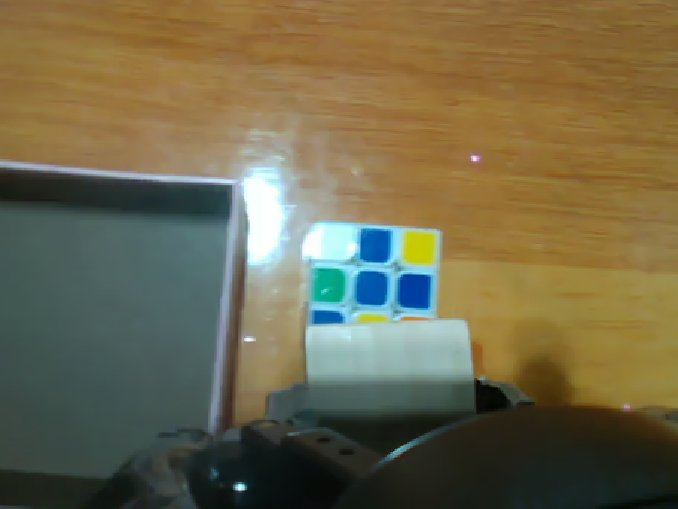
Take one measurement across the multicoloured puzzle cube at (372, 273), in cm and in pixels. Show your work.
Physical size ≈ 5.5 cm
Endpoints: (310, 273), (437, 273)
Size in the image = 437 - 310 = 127 px
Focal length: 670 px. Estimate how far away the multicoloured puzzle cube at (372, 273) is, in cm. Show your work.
Distance = focal length * physical size / size in the image = 670 * 5.5 / 127 = 29.0 cm
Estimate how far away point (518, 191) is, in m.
0.344
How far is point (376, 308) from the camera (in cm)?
28.7
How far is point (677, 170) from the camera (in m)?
0.341
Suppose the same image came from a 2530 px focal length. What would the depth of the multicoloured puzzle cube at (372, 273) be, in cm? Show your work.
Distance = focal length * physical size / size in the image = 2530 * 5.5 / 127 = 109.6 cm
